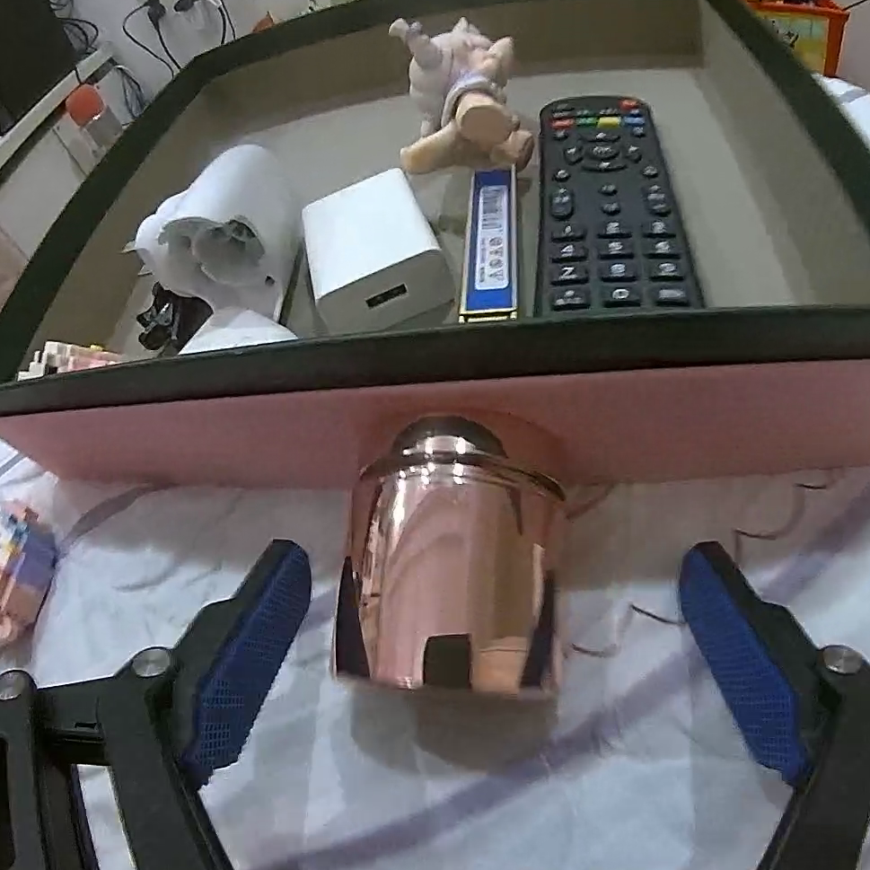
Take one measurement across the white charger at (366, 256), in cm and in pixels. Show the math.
True size ≈ 3.8 cm
Endpoints: (312, 279), (432, 230)
Apparent size = sqrt((432 - 312)^2 + (279 - 230)^2) = 130 px
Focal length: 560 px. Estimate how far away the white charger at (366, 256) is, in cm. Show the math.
Depth = focal length * true size / apparent size = 560 * 3.8 / 130 = 16.4 cm
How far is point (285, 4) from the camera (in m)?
0.83
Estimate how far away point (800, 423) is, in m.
0.10
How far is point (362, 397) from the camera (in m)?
0.10
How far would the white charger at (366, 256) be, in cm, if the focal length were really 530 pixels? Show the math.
Depth = focal length * true size / apparent size = 530 * 3.8 / 130 = 15.5 cm
